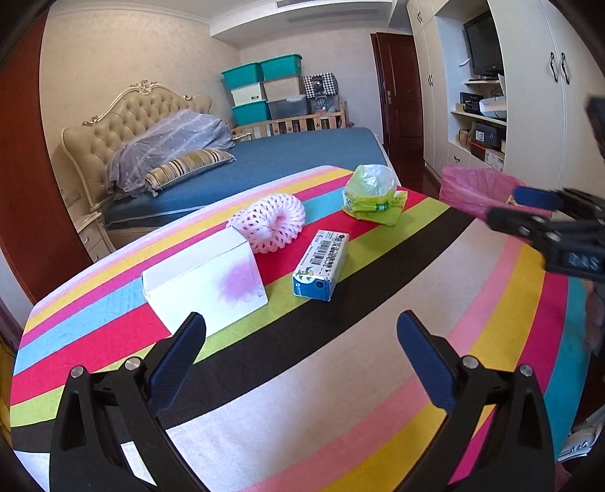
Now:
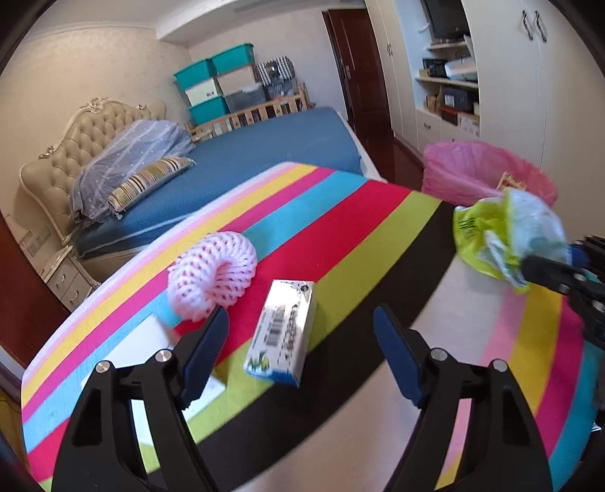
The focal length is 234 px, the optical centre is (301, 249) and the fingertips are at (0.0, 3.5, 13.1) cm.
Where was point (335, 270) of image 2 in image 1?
[362, 237]
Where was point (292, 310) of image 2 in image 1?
[332, 247]
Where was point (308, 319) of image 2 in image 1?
[340, 260]
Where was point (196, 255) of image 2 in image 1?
[265, 201]
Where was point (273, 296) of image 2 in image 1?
[319, 237]
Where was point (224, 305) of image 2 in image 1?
[276, 245]
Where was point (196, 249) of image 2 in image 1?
[267, 198]
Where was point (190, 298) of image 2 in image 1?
[256, 227]
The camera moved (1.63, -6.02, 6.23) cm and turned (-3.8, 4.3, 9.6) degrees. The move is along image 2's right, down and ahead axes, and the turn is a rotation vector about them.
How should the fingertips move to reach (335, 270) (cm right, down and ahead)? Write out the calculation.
In image 1: (362, 237)
Lens distortion: small
With the camera's turn undone = (362, 237) rotated by (3.8, -4.3, -9.6) degrees = (340, 213)
Disparity in y = 213 - 270 = -57 px
Pixels from centre = 213 - 249 = -36 px
Depth = (focal length * move down - pixels from centre * move ahead) / disparity = (234 * (-6.02) - (-36) * 6.23) / (-57) = (-1408.68 - (-224.28)) / (-57) = -1184.4 / (-57) = 20.8 cm
Right of the camera = (x - centre x) * depth / focal length = (335 - 301) * 20.8 / 234 = 3.0 cm
Down from the camera = (y - centre y) * depth / focal length = (270 - 249) * 20.8 / 234 = 1.9 cm
From the fingertips = (right, down, depth) - fingertips = (3.0, 1.9, 20.8) - (0.0, 3.5, 13.1) = (3.0, -1.6, 7.7) cm
Is that point where the fingertips would close? no
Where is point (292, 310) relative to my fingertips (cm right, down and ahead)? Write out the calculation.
In image 1: (332, 247)
Lens distortion: small
With the camera's turn undone = (332, 247) rotated by (3.8, -4.3, -9.6) degrees = (312, 228)
Disparity in y = 228 - 310 = -82 px
Pixels from centre = 228 - 249 = -21 px
Depth = (focal length * move down - pixels from centre * move ahead) / disparity = (234 * (-6.02) - (-21) * 6.23) / (-82) = (-1408.68 - (-130.83)) / (-82) = -1277.85 / (-82) = 15.6 cm
Right of the camera ~ -0.7 cm
Down from the camera ~ 4.2 cm
From the fingertips = (right, down, depth) - fingertips = (-0.7, 4.2, 15.6) - (0.0, 3.5, 13.1) = (-0.7, 0.7, 2.5) cm
Is that point where the fingertips would close? no
